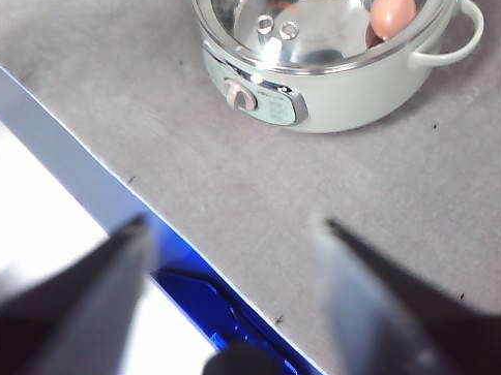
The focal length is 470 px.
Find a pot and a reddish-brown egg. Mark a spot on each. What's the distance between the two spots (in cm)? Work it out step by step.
Pot: at (339, 110), depth ≈ 42.5 cm
Reddish-brown egg: at (393, 12), depth ≈ 45.2 cm
Gap in the image plane ≈ 11.2 cm
Depth gap = 45.2 - 42.5 = 2.7 cm
Straight-line distance = √(gap in the image plane² + depth gap²) = √(11.2² + 2.7²) = 11.5 cm
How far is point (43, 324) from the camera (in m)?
0.07
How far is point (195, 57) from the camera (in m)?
0.57
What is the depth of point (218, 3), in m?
0.47
